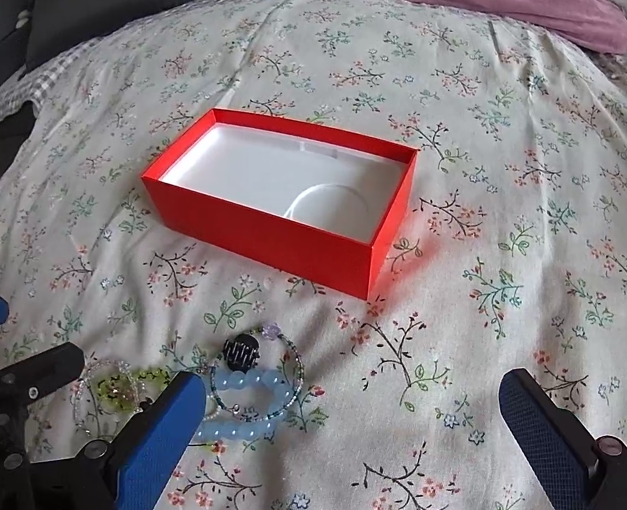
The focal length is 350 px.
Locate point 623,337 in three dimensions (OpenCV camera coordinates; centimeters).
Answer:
(21.6, 5.6, 17.1)

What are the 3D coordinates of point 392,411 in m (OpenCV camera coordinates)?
(0.043, 0.088, 0.179)

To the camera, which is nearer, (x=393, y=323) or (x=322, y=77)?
(x=393, y=323)

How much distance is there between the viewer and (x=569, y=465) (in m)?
0.053

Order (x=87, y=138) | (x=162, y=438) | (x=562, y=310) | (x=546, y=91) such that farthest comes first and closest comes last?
(x=87, y=138) > (x=546, y=91) > (x=562, y=310) > (x=162, y=438)

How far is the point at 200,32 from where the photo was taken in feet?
1.436

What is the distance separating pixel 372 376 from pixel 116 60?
0.645 meters

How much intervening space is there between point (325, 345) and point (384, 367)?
3.8cm

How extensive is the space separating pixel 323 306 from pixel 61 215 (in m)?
0.298

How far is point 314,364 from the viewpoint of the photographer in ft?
0.665

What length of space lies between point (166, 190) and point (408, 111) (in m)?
0.232

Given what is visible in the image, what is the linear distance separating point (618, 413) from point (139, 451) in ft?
0.830

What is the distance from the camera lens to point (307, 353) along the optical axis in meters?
0.207

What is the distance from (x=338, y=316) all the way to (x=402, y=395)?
63mm

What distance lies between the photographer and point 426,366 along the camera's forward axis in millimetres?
191

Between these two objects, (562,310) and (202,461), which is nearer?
(202,461)

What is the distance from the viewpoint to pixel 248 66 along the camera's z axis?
38.0 cm

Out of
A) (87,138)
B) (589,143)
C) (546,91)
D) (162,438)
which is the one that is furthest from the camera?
(87,138)

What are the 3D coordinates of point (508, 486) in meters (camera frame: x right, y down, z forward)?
(0.103, 0.127, 0.140)

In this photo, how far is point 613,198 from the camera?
0.241m

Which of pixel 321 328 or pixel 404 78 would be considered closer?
pixel 321 328

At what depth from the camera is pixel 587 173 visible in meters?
0.256

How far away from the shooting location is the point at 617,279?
199mm
